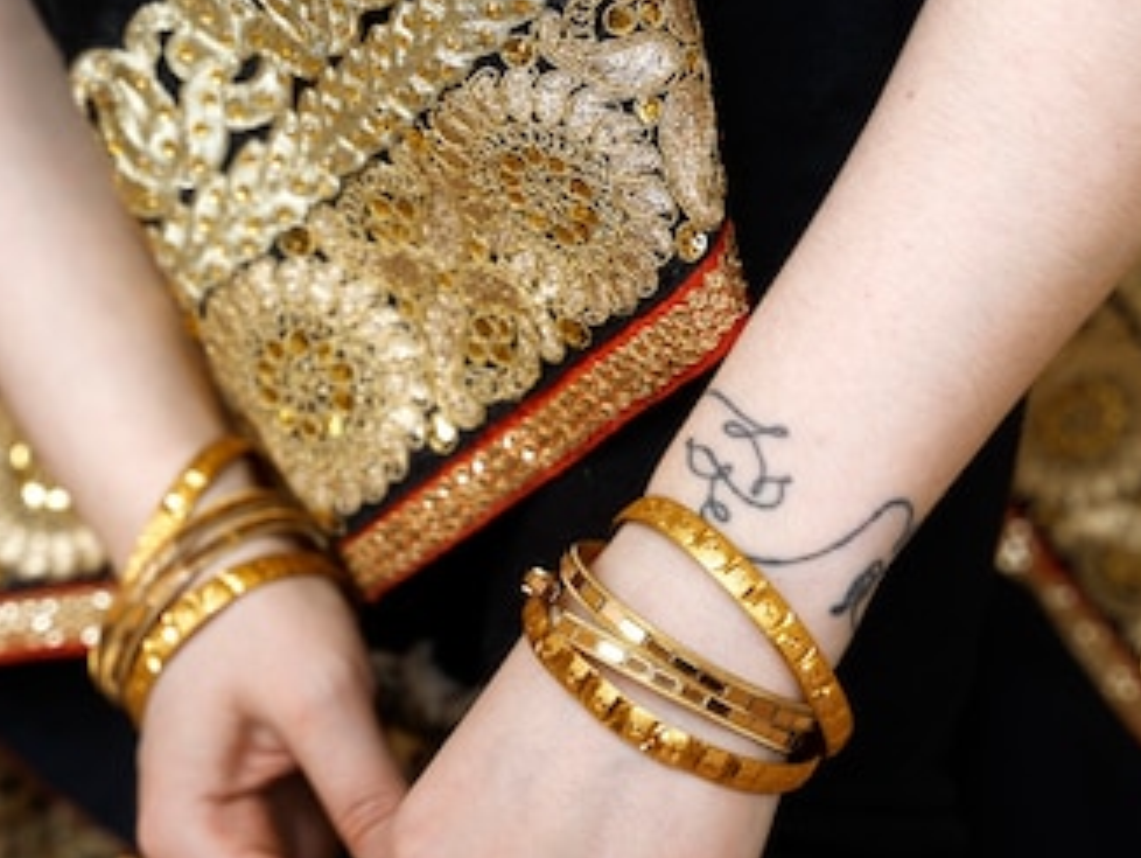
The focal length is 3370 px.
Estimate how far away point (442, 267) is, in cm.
77.2
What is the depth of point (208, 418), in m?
0.852
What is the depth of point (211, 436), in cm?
84.9
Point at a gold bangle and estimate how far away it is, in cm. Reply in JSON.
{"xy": [649, 723], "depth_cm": 69.4}
